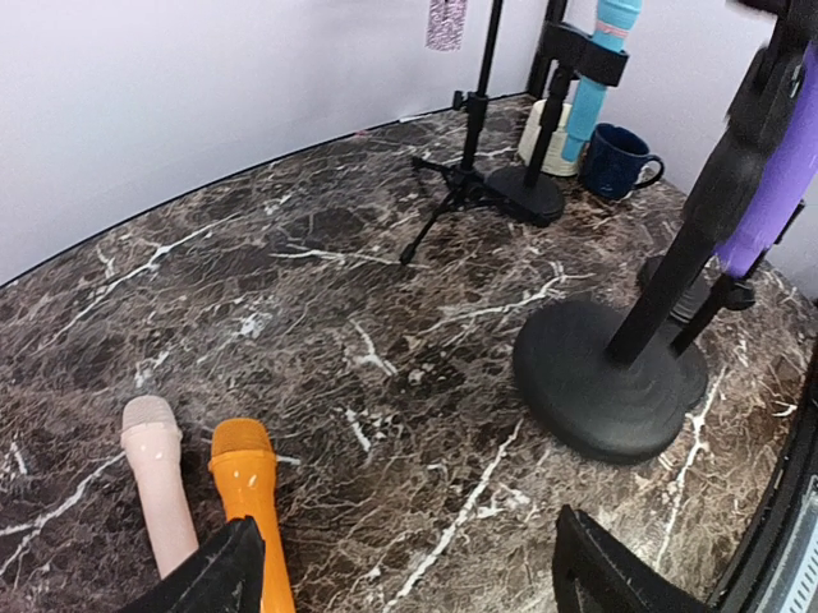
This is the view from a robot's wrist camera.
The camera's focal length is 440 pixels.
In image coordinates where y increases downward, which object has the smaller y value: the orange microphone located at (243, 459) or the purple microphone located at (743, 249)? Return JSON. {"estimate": "the purple microphone"}
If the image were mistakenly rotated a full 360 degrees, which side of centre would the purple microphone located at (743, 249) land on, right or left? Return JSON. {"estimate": "right"}
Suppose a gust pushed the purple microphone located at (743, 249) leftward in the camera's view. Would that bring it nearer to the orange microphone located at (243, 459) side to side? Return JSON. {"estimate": "yes"}
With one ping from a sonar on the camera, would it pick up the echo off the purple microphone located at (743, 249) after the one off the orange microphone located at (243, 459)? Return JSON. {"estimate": "no"}
